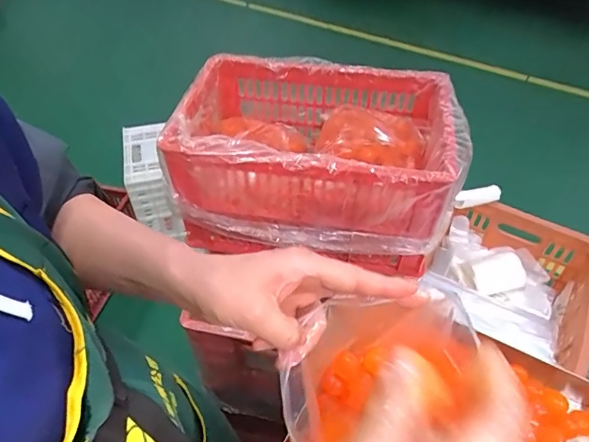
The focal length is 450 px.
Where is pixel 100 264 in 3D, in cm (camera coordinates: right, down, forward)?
(-15.8, 3.5, 36.6)

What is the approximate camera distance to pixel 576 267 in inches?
36.40

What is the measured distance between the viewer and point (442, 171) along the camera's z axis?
652 millimetres

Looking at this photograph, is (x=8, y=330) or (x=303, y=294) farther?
(x=303, y=294)

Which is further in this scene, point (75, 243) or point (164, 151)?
point (164, 151)

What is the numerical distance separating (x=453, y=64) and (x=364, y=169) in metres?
1.808

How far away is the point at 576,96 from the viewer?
2.091m

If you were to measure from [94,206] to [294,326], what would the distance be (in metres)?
0.203

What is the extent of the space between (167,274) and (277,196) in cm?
42.3

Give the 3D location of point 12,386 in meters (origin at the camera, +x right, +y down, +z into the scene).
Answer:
(-0.133, 0.078, 0.213)

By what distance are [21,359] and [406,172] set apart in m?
0.542

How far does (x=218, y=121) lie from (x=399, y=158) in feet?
1.165

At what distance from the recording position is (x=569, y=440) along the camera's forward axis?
0.517 meters

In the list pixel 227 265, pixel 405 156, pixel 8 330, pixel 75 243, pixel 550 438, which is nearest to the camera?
pixel 8 330

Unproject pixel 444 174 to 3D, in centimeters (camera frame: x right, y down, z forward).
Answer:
(21.4, -6.7, 64.2)

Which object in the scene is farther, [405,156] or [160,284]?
[405,156]

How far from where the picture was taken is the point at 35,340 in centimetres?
23.0

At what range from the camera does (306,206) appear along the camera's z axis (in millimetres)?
754

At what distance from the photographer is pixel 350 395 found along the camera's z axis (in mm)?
434

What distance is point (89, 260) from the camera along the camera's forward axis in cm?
37.0

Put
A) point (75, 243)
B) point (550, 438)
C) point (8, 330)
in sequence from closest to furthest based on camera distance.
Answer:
point (8, 330), point (75, 243), point (550, 438)

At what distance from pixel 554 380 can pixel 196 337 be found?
54.7cm

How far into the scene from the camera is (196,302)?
31.4 centimetres
